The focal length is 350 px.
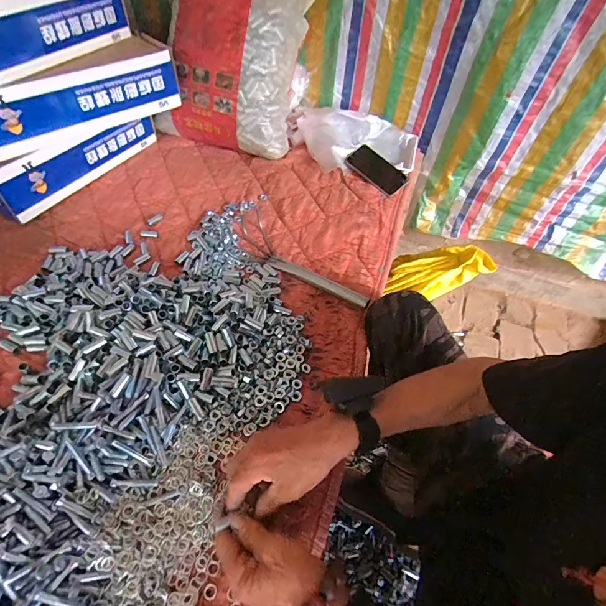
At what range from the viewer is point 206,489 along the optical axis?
1.442 ft

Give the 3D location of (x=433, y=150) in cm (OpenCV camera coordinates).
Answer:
(34.5, -40.1, 93.1)

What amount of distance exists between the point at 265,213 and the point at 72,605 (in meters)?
0.659

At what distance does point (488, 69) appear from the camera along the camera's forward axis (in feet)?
2.395

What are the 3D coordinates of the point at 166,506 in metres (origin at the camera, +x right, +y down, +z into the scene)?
(-0.166, 0.247, 0.429)

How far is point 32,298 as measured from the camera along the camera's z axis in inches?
22.13

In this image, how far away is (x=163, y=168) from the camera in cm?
82.4

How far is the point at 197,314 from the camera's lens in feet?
1.834

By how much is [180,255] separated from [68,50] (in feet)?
1.318

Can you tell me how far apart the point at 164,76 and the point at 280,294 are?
0.515m

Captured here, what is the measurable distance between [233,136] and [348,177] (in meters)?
0.281

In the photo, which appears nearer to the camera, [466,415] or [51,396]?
[466,415]

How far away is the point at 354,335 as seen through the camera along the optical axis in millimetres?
603

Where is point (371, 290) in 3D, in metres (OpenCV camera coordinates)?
(0.132, -0.024, 0.676)

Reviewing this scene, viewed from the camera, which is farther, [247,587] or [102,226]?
[102,226]

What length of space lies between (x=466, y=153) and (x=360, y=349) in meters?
0.625

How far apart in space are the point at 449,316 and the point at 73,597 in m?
1.151

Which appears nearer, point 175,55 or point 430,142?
point 175,55

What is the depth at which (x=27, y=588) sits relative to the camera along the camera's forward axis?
35.3 centimetres

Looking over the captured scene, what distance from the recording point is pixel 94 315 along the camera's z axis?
52.9 centimetres

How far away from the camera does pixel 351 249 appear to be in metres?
0.725

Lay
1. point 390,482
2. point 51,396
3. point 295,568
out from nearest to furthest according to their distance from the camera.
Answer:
point 295,568
point 51,396
point 390,482

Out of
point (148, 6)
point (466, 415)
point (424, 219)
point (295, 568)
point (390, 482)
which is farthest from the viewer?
point (424, 219)
